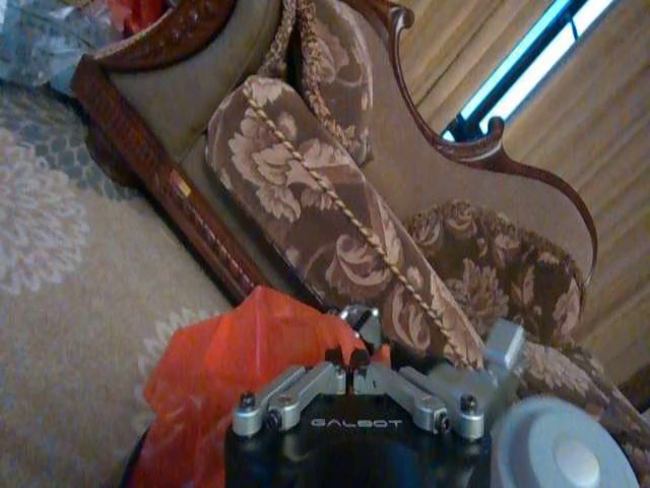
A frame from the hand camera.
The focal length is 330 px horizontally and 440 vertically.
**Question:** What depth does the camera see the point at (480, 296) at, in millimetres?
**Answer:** approximately 1358 mm

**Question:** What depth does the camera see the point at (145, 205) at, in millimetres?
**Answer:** approximately 887 mm

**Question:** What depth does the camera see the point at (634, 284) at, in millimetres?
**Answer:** approximately 2234 mm

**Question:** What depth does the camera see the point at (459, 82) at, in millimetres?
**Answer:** approximately 1987 mm

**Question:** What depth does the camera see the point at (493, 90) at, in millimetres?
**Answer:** approximately 2150 mm

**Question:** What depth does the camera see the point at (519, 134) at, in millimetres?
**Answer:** approximately 2048 mm

